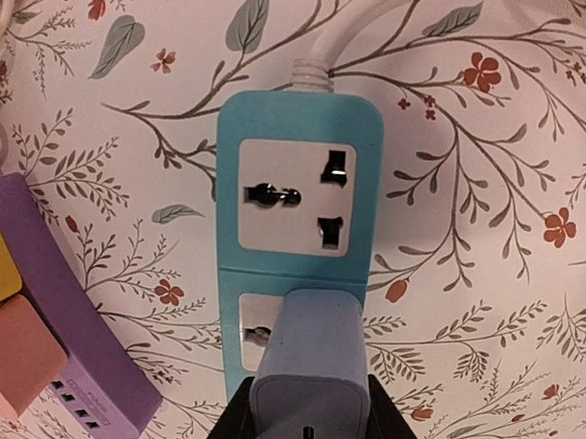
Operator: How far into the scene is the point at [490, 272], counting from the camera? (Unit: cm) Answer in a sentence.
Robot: By my estimate, the point at [490, 272] is 12.9 centimeters from the camera.
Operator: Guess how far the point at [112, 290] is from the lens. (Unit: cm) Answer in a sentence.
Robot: From the lens, the point at [112, 290] is about 15.7 centimeters away.
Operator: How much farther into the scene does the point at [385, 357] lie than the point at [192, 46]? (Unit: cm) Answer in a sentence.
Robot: The point at [385, 357] is farther from the camera than the point at [192, 46] by 2.6 centimeters.
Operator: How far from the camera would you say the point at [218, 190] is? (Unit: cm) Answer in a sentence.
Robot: The point at [218, 190] lies at roughly 10.1 centimeters from the camera.
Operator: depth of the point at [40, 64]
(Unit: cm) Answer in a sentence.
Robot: In camera coordinates, the point at [40, 64] has a depth of 12.9 centimeters.
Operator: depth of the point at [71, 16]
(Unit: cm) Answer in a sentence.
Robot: From where the picture was taken, the point at [71, 16] is about 12.1 centimeters away.
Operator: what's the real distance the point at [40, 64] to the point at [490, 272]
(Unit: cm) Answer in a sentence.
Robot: The direct distance between the point at [40, 64] and the point at [490, 272] works out to 23.5 centimeters.
